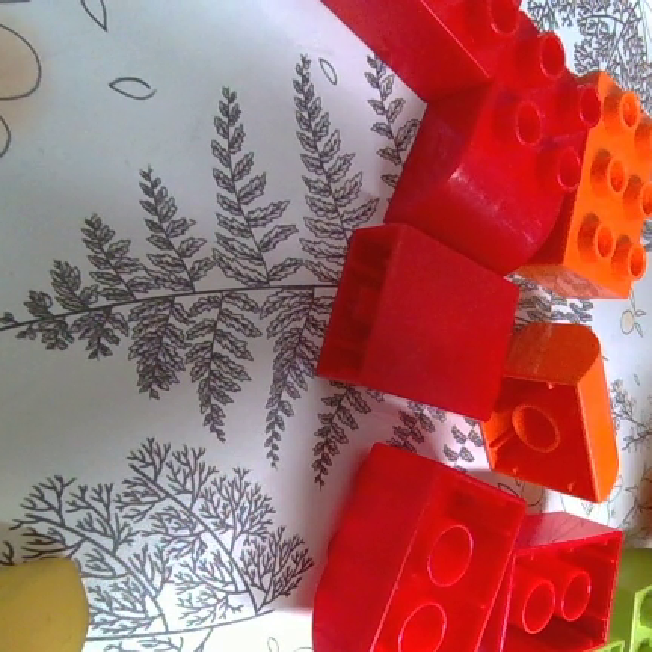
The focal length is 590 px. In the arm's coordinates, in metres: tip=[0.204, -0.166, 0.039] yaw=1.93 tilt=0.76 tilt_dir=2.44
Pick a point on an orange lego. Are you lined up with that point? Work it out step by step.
Orange lego: pixel (548, 430)
Spot straight below the gripper: (275, 524)
Gap right in the picture ≈ 0.061 m
Gap up in the picture ≈ 0.014 m
Picture right, in the arm's axes = (cos(yaw), sin(yaw)) = (cos(1.93), sin(1.93)) = (-0.352, 0.936)
Picture up, in the arm's axes = (-sin(yaw), cos(yaw)) = (-0.936, -0.352)
Move = gap right × picture right + gap up × picture up = 0.061 × (-0.352, 0.936) + 0.014 × (-0.936, -0.352) = (-0.035, 0.052) m
Target = tip + move = (0.204, -0.166) + (-0.035, 0.052) = (0.169, -0.114) m
Length of the move = √((-0.035)² + 0.052²) = 0.063 m
Lined up (within 0.02 m)? 0.063 ≥ 0.02, so no
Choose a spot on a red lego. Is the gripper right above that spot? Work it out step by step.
Red lego: pixel (424, 536)
Spot straight below the gripper: (275, 524)
Gap right in the picture ≈ 0.021 m
Gap up in the picture ≈ -0.001 m
Picture right, in the arm's axes = (cos(yaw), sin(yaw)) = (cos(1.93), sin(1.93)) = (-0.352, 0.936)
Picture up, in the arm's axes = (-sin(yaw), cos(yaw)) = (-0.936, -0.352)
Move = gap right × picture right + gap up × picture up = 0.021 × (-0.352, 0.936) + (-0.001) × (-0.936, -0.352) = (-0.006, 0.020) m
Target = tip + move = (0.204, -0.166) + (-0.006, 0.020) = (0.198, -0.146) m
Length of the move = √((-0.006)² + 0.020²) = 0.021 m
Lined up (within 0.02 m)? 0.021 ≥ 0.02, so no
